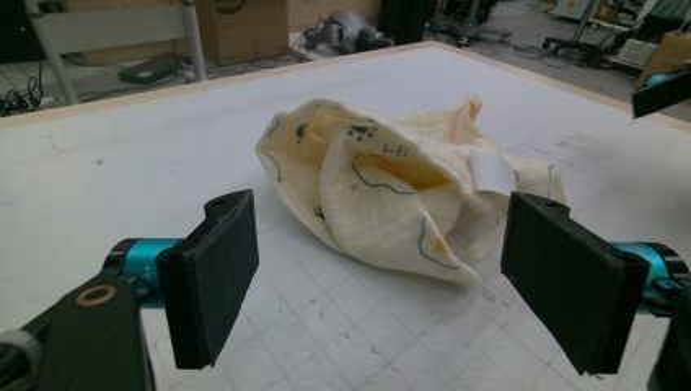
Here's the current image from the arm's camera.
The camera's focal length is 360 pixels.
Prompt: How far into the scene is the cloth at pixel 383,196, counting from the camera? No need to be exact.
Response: 20 cm

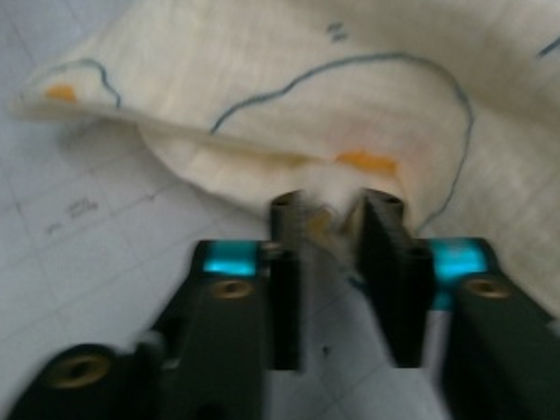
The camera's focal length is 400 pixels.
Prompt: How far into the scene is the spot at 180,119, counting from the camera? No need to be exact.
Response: 10 cm

